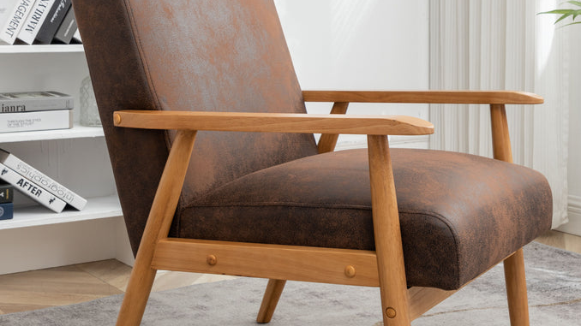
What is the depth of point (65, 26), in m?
2.629
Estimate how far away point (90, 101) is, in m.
2.760
